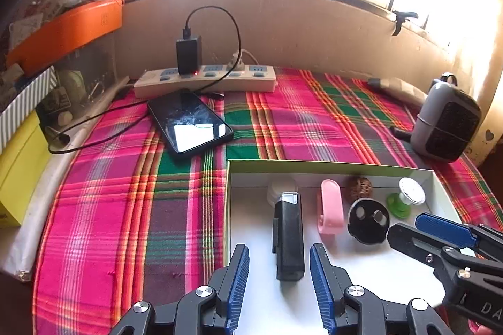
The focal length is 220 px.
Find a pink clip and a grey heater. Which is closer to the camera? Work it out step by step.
Pink clip: at (330, 209), depth: about 17.3 cm
Grey heater: at (444, 122), depth: about 23.4 cm
Compare the depths: 17.3 < 23.4
Closer: pink clip
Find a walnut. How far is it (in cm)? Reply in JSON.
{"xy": [360, 185], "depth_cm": 19.4}
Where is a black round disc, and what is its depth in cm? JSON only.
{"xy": [368, 220], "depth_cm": 17.7}
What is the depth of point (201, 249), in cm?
16.1
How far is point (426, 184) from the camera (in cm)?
22.7
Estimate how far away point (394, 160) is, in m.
0.274
